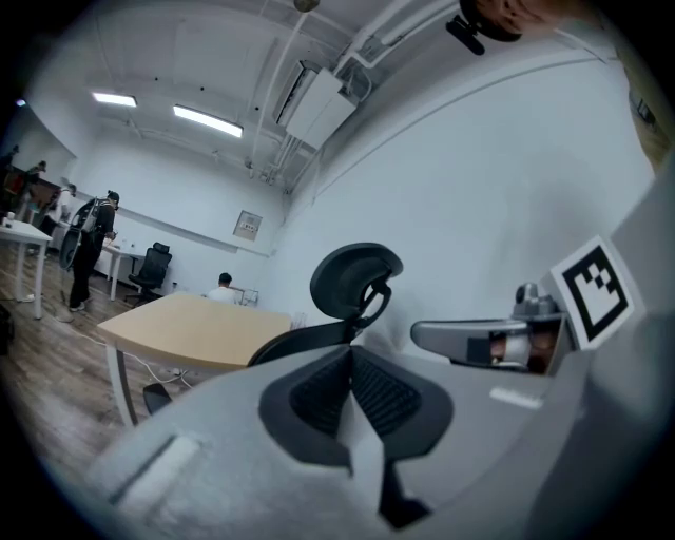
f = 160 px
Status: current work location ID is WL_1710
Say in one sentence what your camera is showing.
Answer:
A wide-angle view of a white-walled workspace with a wooden-topped table, black office chairs and several people, with gripper parts visible in the foreground.
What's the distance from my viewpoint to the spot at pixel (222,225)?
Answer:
9.6 feet
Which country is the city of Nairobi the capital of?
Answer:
Nairobi is the capital of Kenya.
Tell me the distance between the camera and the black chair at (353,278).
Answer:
1.1 feet
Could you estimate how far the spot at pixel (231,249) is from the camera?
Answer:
10.0 feet
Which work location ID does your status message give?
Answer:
The work location ID is WL_1710.
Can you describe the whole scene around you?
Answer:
I'm in a large room with white walls, a wood-look floor, and pipes and strip lights on the ceiling. There is a light wooden table with a black office chair nearby, and more tables and people on the left. Parts of a gripper fill the foreground, with a black-and-white square marker on the right.
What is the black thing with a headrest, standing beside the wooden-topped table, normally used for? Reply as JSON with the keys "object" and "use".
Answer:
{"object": "office chair", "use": "sitting on, usually while working at a desk"}
